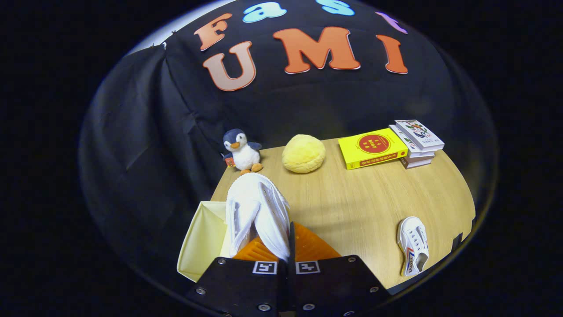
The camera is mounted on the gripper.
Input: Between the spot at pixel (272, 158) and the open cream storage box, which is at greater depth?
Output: spot at pixel (272, 158)
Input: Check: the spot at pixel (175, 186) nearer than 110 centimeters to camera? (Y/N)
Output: Y
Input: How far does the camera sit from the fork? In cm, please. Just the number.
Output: not in frame
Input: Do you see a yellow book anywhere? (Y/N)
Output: Y
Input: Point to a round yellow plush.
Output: (303, 153)
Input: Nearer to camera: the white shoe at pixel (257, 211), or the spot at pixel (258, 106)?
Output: white shoe at pixel (257, 211)
